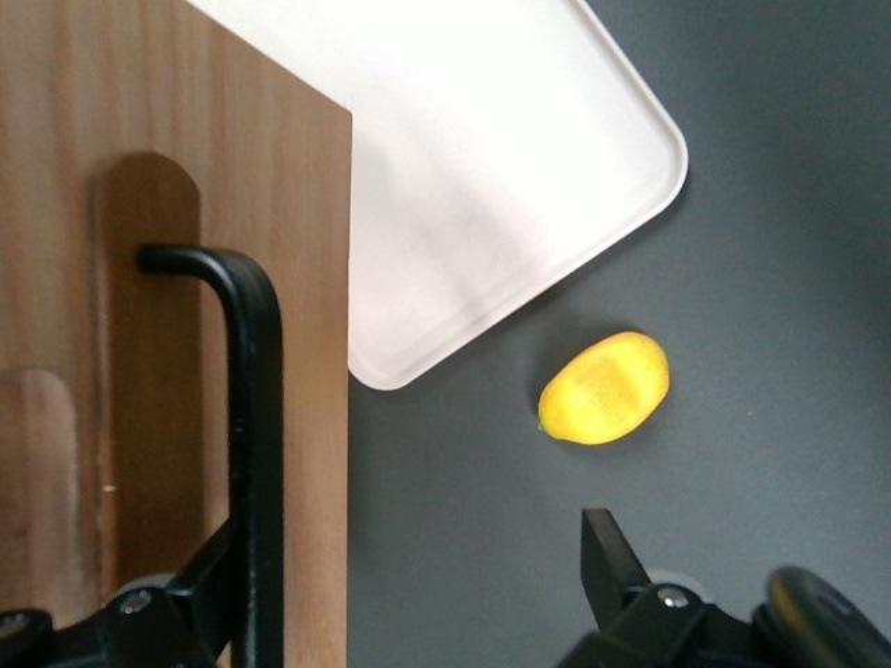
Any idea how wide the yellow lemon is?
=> 0.054 m
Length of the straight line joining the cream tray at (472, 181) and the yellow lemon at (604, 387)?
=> 0.163 m
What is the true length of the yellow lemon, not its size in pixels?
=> 0.081 m
